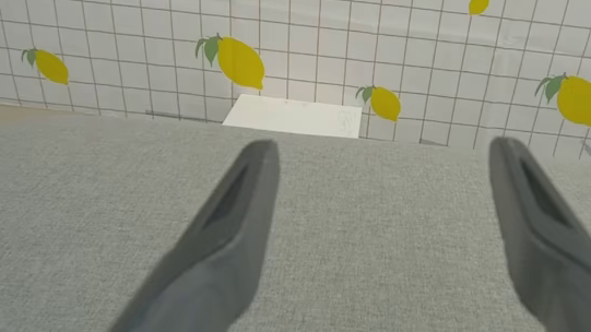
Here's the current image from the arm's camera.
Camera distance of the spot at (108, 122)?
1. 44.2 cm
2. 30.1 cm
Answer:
1. 44.2 cm
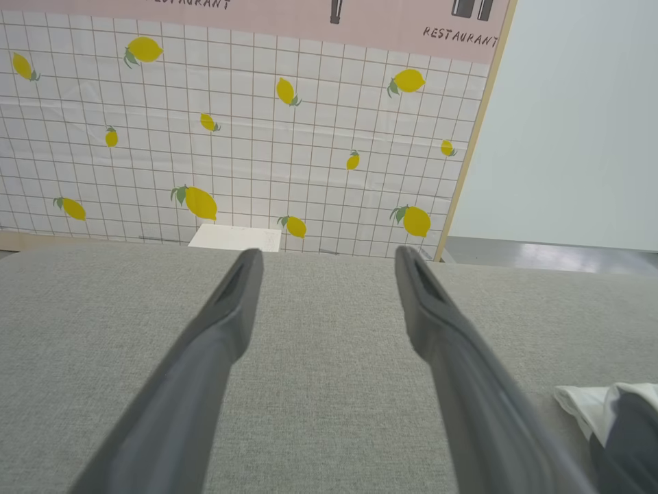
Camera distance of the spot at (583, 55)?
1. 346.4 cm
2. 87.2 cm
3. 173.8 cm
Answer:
2. 87.2 cm
